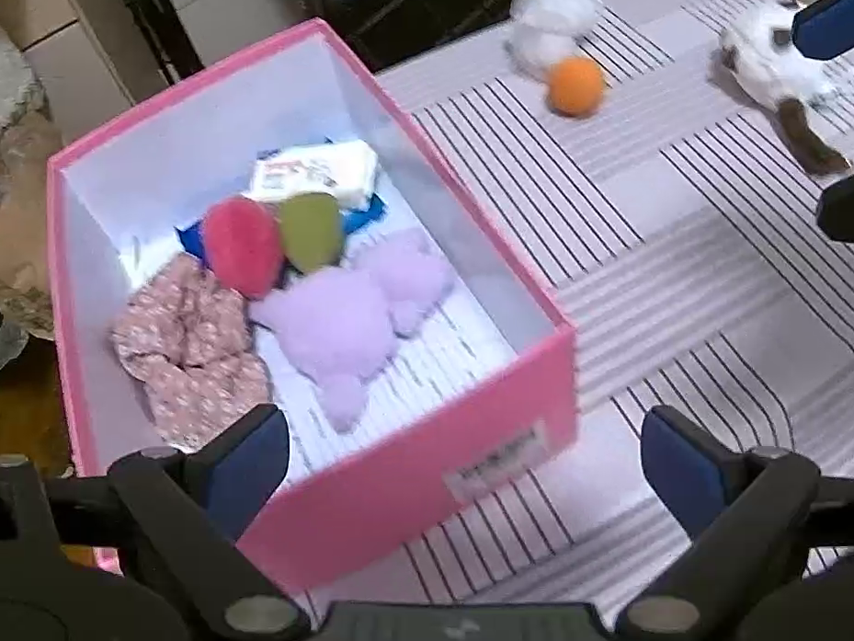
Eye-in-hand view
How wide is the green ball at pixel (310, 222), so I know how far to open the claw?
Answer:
3.7 cm
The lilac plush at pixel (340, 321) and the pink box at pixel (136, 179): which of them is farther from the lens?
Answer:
The pink box
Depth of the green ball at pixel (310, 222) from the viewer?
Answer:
39.9 cm
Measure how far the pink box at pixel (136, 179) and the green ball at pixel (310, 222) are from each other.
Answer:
13.6 cm
